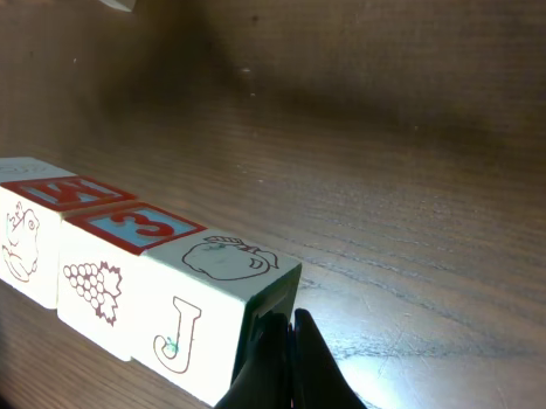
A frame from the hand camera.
- Camera-to-surface at <465, 39> range?
(A) 0.344 m
(B) 0.196 m
(C) 0.603 m
- (B) 0.196 m
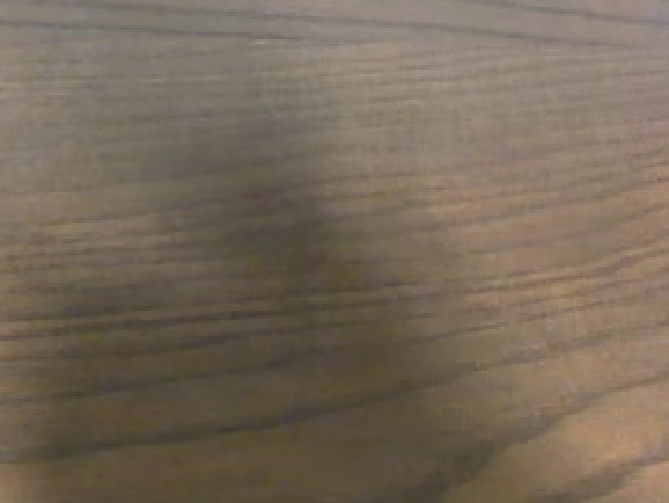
- Camera-to-surface at <350, 295> range?
(A) 0.059 m
(B) 0.250 m
(C) 0.122 m
(D) 0.029 m
- (B) 0.250 m
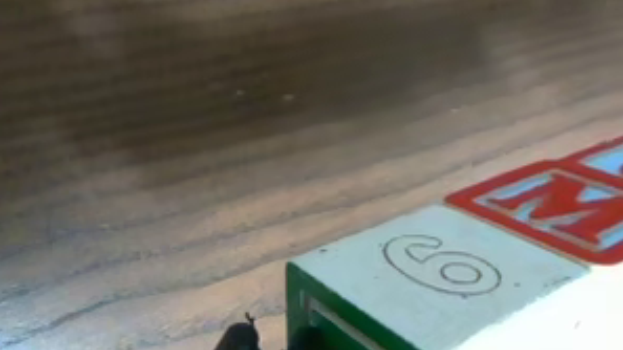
- Camera-to-surface at <22, 283> range?
(A) 0.131 m
(B) 0.358 m
(C) 0.590 m
(D) 0.217 m
- (A) 0.131 m
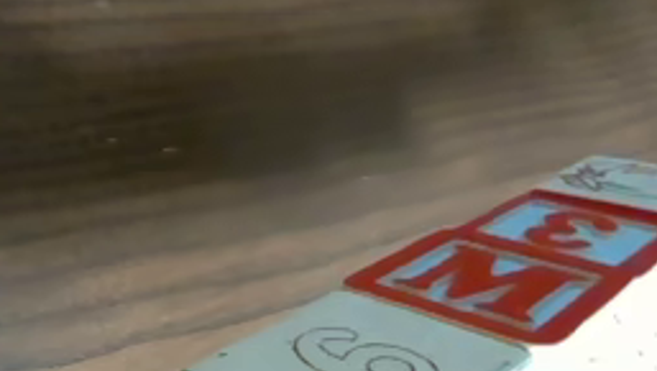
- Camera-to-surface at <70, 149> range?
(A) 0.095 m
(B) 0.240 m
(C) 0.382 m
(D) 0.151 m
- (D) 0.151 m
